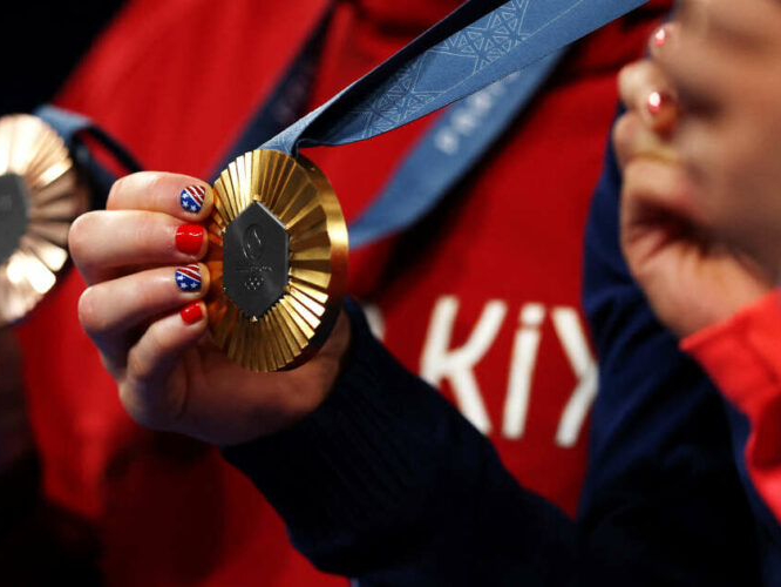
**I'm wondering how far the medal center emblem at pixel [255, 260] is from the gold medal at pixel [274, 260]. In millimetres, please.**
Somewhere around 9 millimetres.

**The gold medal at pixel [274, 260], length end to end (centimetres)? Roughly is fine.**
It's about 8 centimetres long.

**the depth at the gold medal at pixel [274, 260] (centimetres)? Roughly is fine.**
The depth is 47 centimetres.

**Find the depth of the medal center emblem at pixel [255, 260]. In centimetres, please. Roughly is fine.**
Estimated at 48 centimetres.

